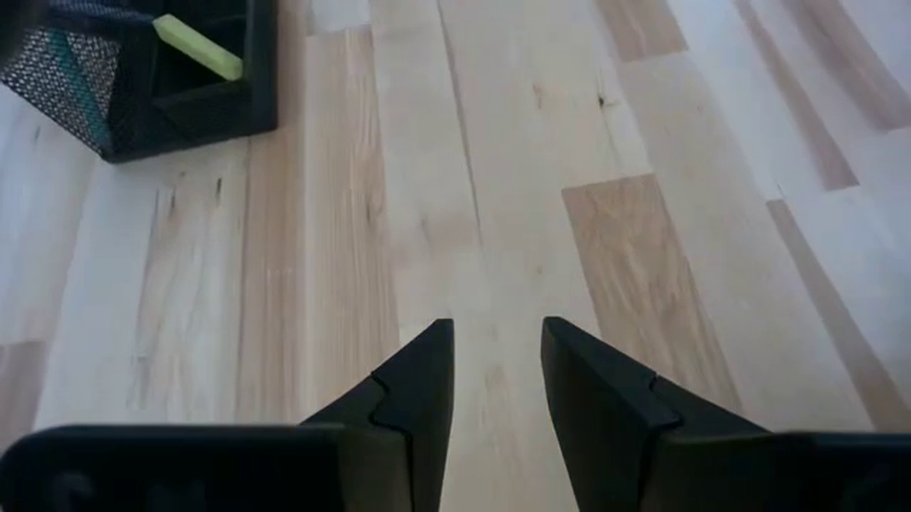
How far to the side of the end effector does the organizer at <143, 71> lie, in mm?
I'd say 175 mm left.

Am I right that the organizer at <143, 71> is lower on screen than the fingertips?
No.

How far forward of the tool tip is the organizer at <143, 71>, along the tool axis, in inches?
Still 6 in.

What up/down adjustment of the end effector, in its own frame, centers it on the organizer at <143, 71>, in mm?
It's 67 mm up in the gripper's frame.

